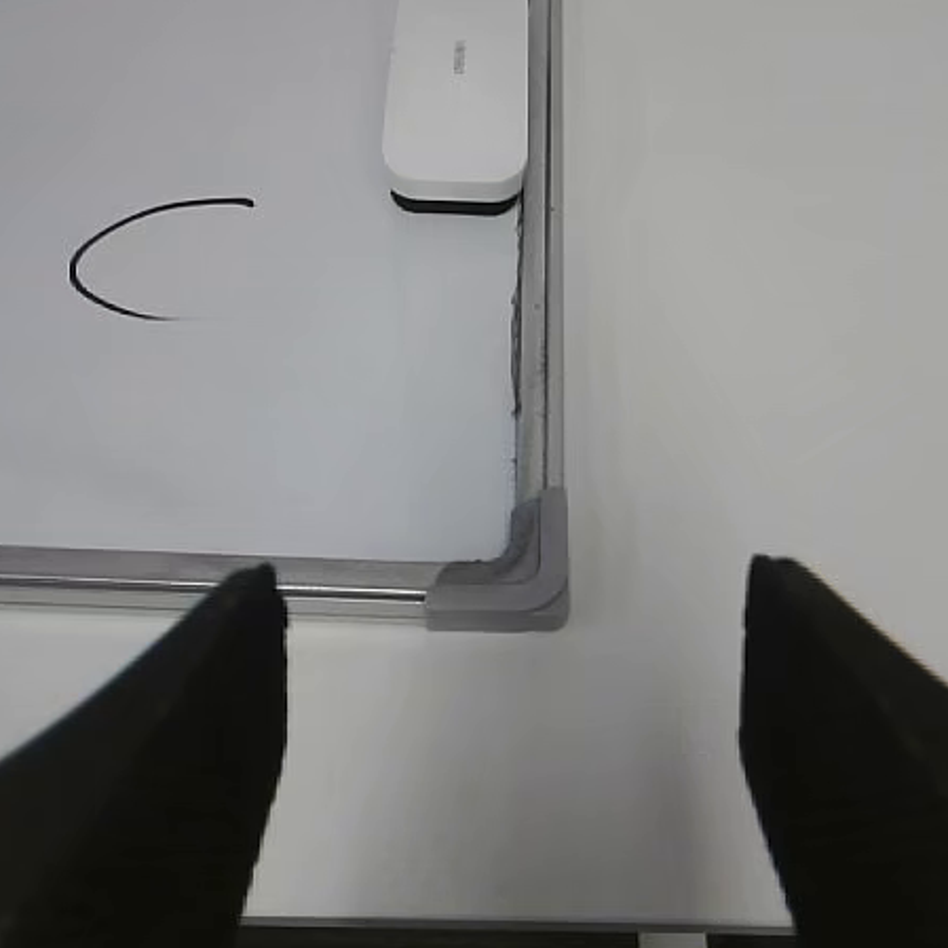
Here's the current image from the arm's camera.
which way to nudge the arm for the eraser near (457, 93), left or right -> From what I can see, left.
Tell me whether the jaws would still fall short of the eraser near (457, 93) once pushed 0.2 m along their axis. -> Yes.
